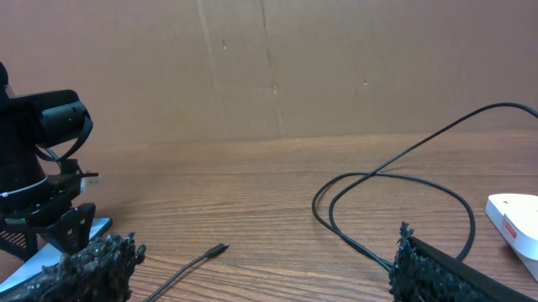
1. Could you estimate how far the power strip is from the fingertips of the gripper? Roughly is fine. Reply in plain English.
Distance from the claw tips to the power strip is estimated at 287 mm.
